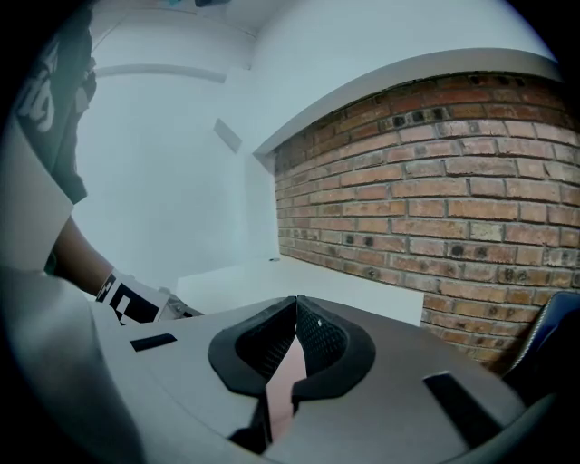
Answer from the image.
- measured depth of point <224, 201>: 74cm.
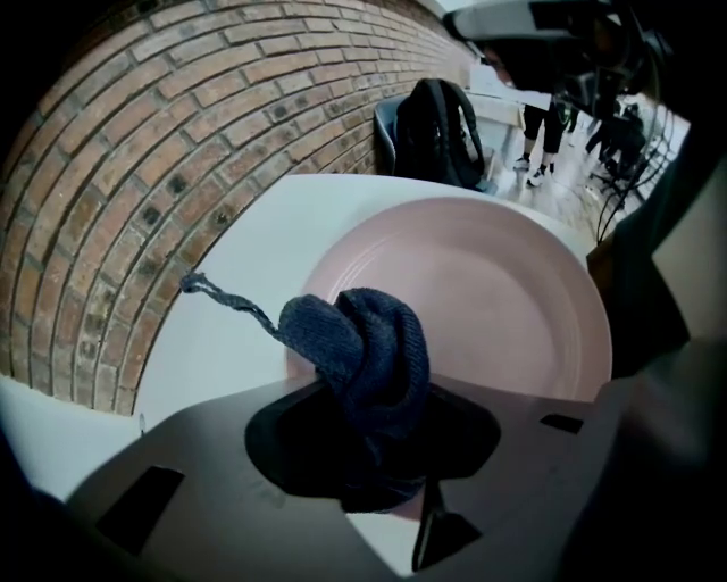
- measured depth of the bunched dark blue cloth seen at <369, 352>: 8cm.
